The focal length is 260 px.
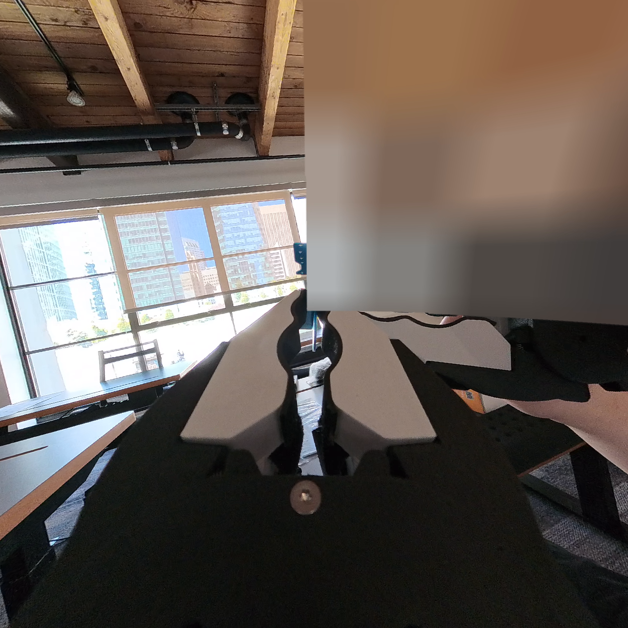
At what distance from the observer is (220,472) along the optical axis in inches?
2.37

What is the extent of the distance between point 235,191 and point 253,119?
88.2 centimetres

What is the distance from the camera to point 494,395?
13.0 cm

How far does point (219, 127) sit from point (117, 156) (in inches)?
58.31

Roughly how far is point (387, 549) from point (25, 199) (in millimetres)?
4562

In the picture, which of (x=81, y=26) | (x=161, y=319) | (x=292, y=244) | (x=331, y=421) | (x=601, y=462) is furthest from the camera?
(x=292, y=244)

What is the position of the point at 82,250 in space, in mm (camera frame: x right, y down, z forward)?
(-2931, -805, 3333)

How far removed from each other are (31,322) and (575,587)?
4751mm

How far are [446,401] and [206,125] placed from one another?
3484mm

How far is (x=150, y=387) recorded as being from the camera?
1.517m

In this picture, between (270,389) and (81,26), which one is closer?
(270,389)

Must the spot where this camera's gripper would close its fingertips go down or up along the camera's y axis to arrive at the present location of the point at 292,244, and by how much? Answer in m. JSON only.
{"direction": "up", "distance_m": 1.068}

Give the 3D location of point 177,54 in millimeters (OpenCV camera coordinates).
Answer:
(-1225, -2336, 2368)

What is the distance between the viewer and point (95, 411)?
4.855 feet

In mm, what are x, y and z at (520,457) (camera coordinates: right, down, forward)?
(273, 190, 347)

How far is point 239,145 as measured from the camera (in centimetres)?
360.2

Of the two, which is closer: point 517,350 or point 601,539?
point 517,350

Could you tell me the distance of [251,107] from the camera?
287.6 centimetres

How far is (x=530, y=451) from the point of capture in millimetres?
355

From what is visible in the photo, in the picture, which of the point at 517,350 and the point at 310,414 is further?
the point at 310,414

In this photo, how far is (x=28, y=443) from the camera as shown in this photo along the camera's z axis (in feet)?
2.512

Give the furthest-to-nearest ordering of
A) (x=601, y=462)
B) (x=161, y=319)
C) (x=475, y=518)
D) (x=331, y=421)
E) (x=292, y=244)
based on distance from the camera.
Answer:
(x=292, y=244)
(x=161, y=319)
(x=601, y=462)
(x=331, y=421)
(x=475, y=518)

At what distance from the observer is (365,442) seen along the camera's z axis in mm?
67

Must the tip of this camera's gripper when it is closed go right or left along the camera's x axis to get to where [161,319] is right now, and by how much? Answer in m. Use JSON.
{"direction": "left", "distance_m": 2.062}

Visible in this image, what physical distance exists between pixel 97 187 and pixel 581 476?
465.8cm

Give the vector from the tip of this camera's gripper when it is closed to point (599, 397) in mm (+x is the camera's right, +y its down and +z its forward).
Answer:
(184, 68, 16)

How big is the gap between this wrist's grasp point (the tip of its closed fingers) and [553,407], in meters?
0.173
